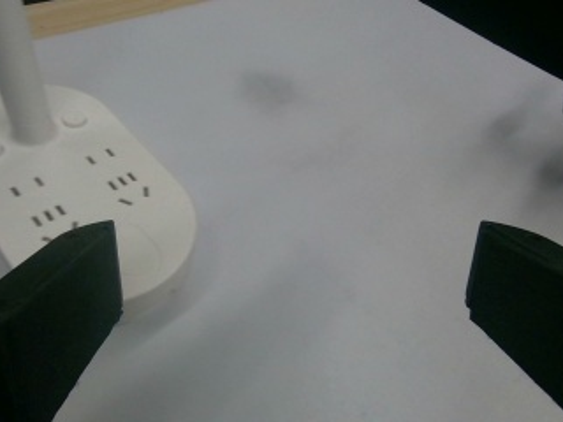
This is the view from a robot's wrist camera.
Input: Please report the distance between the lens and the surface at [21, 65].
Options: 29.5 cm | 18.2 cm
Output: 18.2 cm
Input: From where the camera stands, is the surface at [146, 118] or the surface at [375, 312] closer?
Options: the surface at [146, 118] | the surface at [375, 312]
Output: the surface at [375, 312]
Input: Given the surface at [437, 262] and the surface at [555, 187], return the one farther from the camera.
Options: the surface at [437, 262] | the surface at [555, 187]
Output: the surface at [555, 187]
Input: Taking depth into account, what's the distance between the surface at [375, 312] and the surface at [301, 194]?
Options: 21.6 cm | 4.6 cm | 10.0 cm
Output: 10.0 cm
Input: The surface at [301, 194] — depth?
Options: 29.3 cm | 116.4 cm | 58.4 cm
Output: 29.3 cm
Input: Camera distance of the surface at [213, 104]?
Options: 33.0 cm | 61.3 cm | 113.8 cm | 17.8 cm
Output: 33.0 cm
